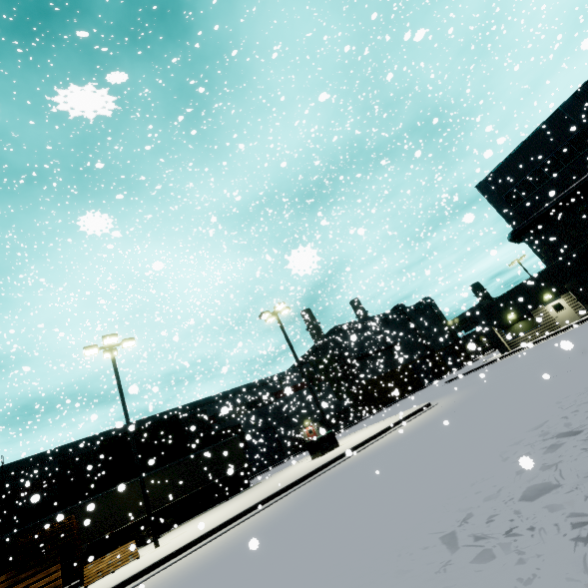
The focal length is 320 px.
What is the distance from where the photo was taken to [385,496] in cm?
600

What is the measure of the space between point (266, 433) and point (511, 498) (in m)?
42.3

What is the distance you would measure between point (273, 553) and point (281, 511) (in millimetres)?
4044

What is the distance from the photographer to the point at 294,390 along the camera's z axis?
1859 inches

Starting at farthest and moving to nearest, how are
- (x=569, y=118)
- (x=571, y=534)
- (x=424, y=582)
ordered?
(x=569, y=118)
(x=424, y=582)
(x=571, y=534)

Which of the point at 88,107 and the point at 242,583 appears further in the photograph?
the point at 242,583

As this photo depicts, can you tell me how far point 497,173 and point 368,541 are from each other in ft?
116

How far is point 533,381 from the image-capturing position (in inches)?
414

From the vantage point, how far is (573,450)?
4102 millimetres

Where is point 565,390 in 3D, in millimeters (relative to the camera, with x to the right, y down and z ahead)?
(6179, 2234, 7333)

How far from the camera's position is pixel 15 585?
476 inches

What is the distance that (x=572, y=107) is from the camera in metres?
25.9

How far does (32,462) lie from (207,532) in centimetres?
3105

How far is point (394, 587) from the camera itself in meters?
3.00

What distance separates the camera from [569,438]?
4544 millimetres

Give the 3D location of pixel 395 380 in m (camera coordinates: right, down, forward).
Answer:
(18.28, 15.86, 57.49)

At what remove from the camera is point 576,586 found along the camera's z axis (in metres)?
2.09

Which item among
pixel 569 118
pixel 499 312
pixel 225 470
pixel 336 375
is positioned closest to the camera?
pixel 225 470

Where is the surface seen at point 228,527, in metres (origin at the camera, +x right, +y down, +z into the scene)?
(-2.28, 8.09, 10.74)

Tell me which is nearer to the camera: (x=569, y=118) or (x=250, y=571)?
(x=250, y=571)

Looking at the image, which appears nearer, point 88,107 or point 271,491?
point 88,107

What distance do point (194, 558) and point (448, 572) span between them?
9.01 m

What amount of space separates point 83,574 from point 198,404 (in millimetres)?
27005
